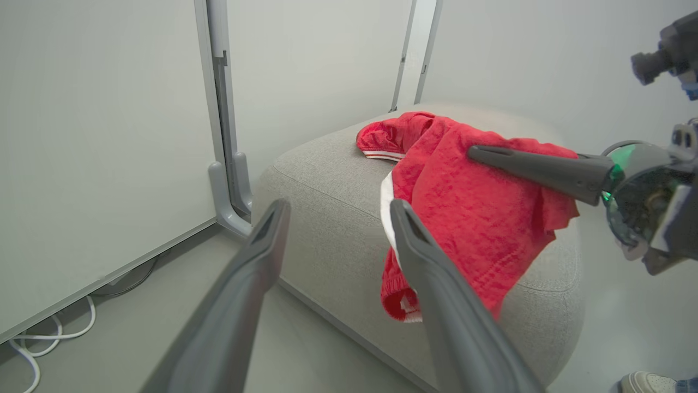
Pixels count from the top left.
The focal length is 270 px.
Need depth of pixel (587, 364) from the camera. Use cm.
Maybe 55.5cm.
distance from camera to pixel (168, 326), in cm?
Roughly 54.7cm from the viewpoint.
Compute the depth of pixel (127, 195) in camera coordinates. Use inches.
20.8in from the camera.
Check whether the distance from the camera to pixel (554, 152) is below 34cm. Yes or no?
Yes.
